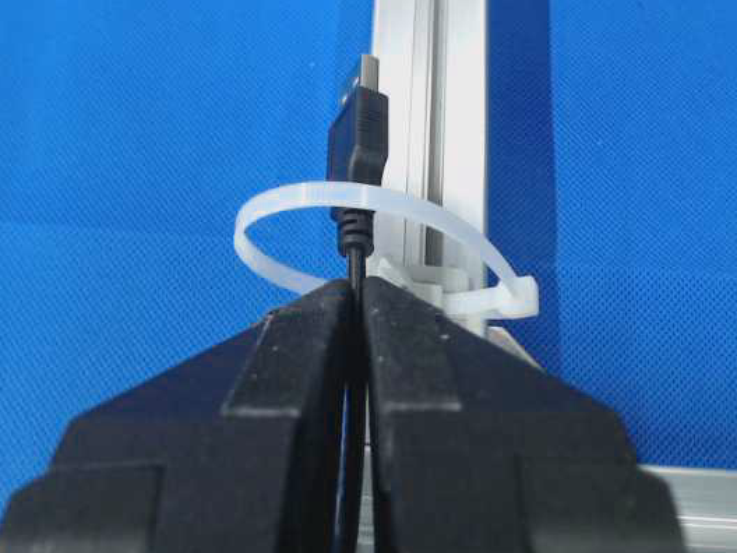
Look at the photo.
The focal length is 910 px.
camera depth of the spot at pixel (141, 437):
7.7 cm
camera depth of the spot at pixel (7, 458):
21.1 cm
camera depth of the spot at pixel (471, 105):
22.5 cm
